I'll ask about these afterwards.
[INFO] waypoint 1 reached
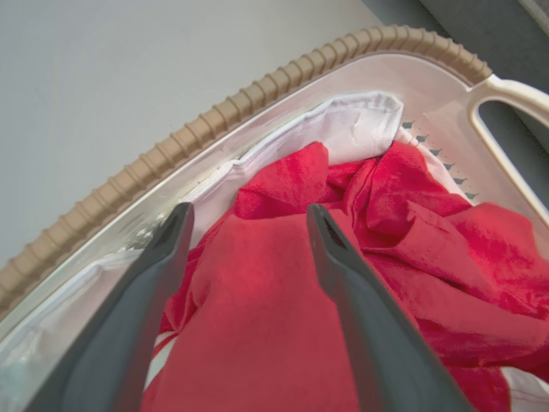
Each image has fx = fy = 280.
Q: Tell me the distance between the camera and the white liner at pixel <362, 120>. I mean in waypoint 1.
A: 180mm.
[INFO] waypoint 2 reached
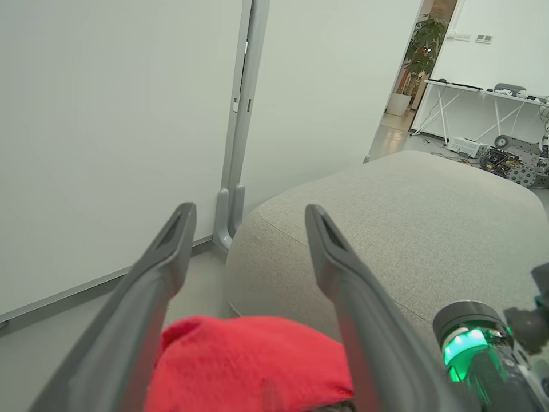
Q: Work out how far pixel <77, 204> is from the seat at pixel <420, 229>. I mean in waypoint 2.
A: 660mm.
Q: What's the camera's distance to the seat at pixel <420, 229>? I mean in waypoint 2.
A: 544mm.
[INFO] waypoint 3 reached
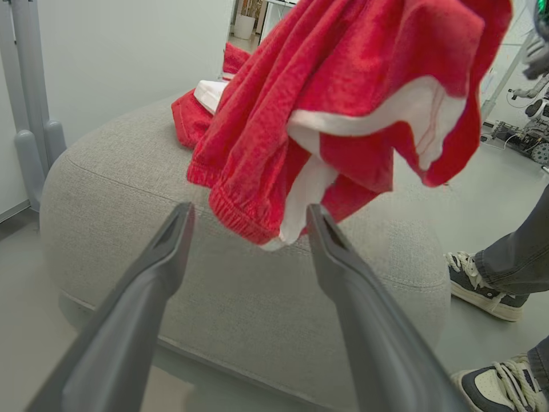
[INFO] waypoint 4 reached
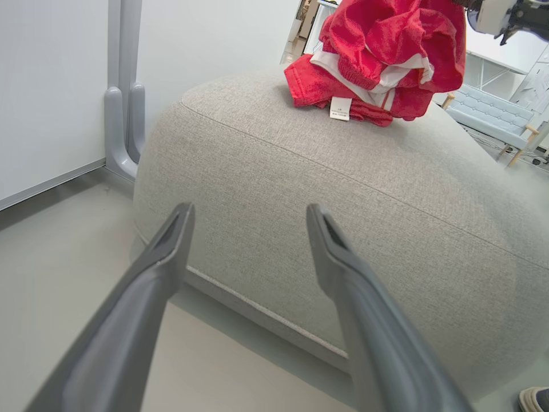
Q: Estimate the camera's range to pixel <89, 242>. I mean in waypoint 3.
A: 314mm.
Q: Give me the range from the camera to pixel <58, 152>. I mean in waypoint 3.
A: 571mm.
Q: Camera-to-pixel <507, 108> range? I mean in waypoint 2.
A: 3159mm.
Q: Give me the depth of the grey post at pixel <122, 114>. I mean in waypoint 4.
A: 551mm.
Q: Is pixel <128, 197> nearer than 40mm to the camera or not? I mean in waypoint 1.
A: No.
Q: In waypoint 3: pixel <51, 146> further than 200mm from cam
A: Yes.
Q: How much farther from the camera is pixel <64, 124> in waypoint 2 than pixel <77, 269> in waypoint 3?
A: 93mm.
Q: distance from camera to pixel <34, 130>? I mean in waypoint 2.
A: 403mm.
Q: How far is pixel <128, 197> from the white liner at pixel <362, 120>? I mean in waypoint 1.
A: 146mm.
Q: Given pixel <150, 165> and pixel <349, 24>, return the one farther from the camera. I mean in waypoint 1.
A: Pixel <349, 24>.
